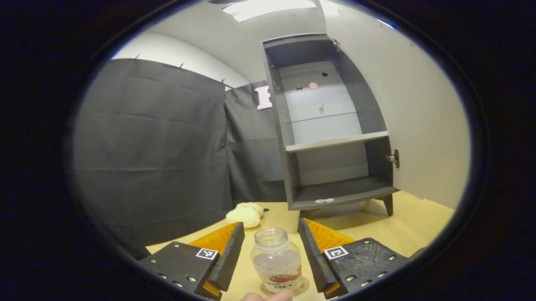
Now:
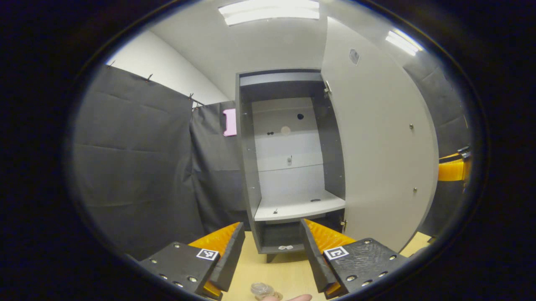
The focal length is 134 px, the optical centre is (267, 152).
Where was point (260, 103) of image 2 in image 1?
[286, 68]
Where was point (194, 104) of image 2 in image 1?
[226, 88]
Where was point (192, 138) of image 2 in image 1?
[227, 114]
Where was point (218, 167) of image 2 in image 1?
[253, 136]
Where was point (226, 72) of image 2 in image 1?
[251, 61]
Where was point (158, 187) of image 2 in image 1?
[189, 154]
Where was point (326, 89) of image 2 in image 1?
[335, 42]
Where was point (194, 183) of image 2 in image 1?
[228, 154]
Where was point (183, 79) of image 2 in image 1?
[211, 71]
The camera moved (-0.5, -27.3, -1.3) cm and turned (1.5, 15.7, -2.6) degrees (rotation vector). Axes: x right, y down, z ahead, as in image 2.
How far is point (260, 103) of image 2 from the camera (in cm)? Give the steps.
In image 1: (286, 68)
Lens distortion: too large to triangulate
Depth ≈ 74.8 cm
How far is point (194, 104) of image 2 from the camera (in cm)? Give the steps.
In image 1: (226, 88)
Lens distortion: too large to triangulate
Depth ≈ 129.9 cm
